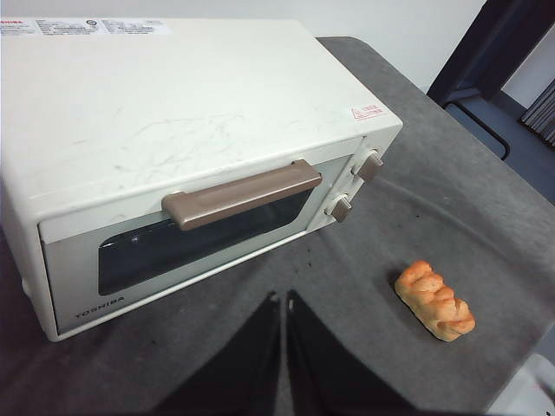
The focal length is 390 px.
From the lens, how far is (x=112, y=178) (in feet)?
0.815

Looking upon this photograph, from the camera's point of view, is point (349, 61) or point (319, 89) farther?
point (349, 61)

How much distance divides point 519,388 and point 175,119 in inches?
20.73

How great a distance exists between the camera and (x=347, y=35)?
3.589 ft

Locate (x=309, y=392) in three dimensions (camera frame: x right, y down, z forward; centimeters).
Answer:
(0.5, 3.6, 7.6)

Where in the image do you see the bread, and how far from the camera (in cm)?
[434, 300], 50.1 cm

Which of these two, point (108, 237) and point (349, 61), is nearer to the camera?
point (108, 237)

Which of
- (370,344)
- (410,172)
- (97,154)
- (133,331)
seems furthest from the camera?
(410,172)

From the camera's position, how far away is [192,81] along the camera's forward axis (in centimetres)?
34.4

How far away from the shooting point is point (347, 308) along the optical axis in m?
0.499

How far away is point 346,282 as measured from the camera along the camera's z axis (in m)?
0.525

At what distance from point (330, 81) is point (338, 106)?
0.143 feet

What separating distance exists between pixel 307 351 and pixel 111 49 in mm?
337

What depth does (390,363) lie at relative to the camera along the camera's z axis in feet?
1.540

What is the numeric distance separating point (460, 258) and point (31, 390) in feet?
1.931

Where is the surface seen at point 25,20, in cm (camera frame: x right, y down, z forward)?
(-21.2, -15.5, 32.2)

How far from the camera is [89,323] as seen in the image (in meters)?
0.355

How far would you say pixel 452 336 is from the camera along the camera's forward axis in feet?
1.626
